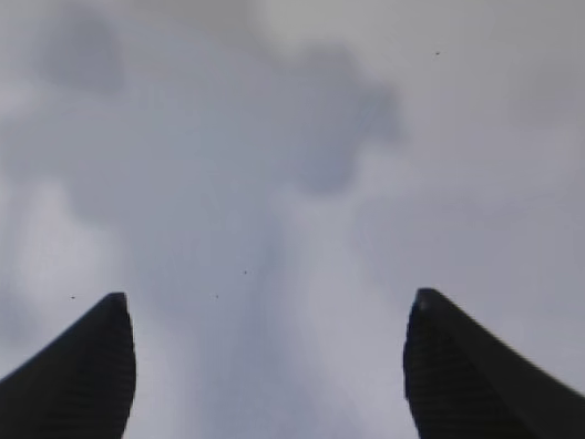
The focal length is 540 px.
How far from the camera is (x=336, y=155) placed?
23.1 cm

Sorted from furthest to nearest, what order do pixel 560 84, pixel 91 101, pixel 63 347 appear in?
pixel 560 84, pixel 91 101, pixel 63 347

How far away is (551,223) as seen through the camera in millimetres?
265

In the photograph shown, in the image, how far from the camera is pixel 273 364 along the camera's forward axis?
236mm

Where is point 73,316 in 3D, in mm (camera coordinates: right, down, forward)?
(-85, 37, 211)

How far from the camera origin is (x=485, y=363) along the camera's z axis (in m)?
0.09

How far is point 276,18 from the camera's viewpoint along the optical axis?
21.6 cm

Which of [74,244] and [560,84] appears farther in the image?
[560,84]

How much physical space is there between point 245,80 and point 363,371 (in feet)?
0.45

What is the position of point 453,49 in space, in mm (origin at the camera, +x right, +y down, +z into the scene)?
(71, -75, 239)

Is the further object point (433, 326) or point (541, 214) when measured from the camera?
point (541, 214)

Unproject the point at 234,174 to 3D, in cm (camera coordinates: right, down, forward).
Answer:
(-2.4, -1.8, 22.0)

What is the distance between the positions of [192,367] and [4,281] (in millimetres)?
80

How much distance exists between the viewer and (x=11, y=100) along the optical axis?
19.4 centimetres

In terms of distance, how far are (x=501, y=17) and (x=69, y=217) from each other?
203mm

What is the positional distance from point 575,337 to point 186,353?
0.19 metres

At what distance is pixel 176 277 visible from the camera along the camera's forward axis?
22.0cm

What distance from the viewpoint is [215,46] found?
211 mm

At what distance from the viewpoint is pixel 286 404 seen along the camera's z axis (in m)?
0.24

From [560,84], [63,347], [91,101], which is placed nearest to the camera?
[63,347]

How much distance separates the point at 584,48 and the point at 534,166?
6.0 centimetres

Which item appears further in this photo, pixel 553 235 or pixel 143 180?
pixel 553 235

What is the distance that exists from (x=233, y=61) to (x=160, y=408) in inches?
5.65
